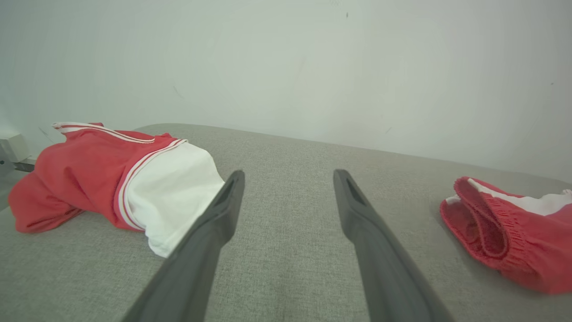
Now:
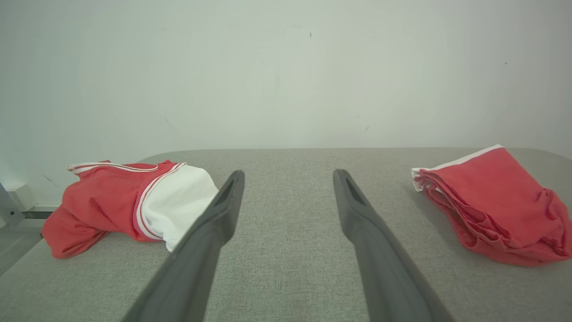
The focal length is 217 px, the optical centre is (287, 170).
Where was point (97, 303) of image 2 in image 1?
[55, 300]
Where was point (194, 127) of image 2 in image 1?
[203, 100]
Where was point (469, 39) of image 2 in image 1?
[520, 51]
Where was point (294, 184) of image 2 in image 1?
[308, 184]
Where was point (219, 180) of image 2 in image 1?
[222, 165]
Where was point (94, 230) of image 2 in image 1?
[68, 206]
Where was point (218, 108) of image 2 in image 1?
[232, 83]
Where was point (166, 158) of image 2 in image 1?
[166, 129]
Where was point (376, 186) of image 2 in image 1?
[402, 201]
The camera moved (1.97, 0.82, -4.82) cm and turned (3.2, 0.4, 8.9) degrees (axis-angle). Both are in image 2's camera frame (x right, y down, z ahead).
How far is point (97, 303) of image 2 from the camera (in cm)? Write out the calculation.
In image 1: (55, 300)
Lens distortion: too large to triangulate
Depth ≈ 19.1 cm
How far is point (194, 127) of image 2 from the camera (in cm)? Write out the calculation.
In image 1: (203, 100)
Lens distortion: small
Without the rotation = (203, 100) rotated by (-3.2, -0.4, -8.9) degrees = (194, 127)
Disparity in x = 194 − 194 = 0 px, too small to triangulate
Depth ≈ 63.2 cm
